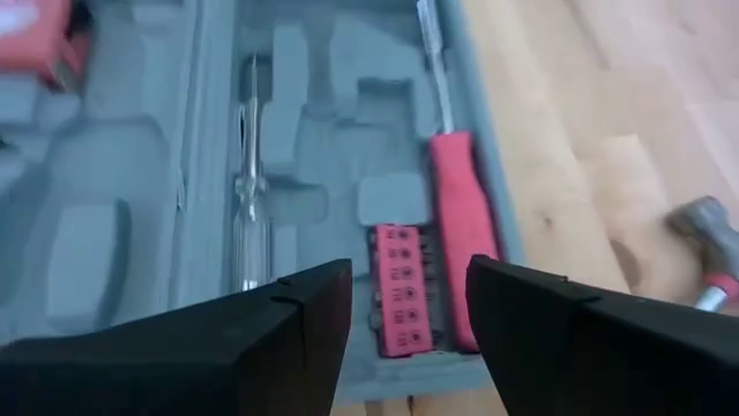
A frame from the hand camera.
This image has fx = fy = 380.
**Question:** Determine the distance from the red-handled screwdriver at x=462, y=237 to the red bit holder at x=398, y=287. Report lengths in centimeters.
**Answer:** 3.2 cm

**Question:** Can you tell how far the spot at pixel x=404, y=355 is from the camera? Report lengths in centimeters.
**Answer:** 13.4 cm

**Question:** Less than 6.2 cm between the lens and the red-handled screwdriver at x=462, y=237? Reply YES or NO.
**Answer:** NO

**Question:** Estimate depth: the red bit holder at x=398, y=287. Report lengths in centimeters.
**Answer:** 14.2 cm

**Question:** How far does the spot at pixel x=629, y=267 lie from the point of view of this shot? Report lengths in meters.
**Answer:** 0.178 m

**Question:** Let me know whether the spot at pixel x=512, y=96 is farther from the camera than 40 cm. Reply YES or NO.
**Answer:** NO

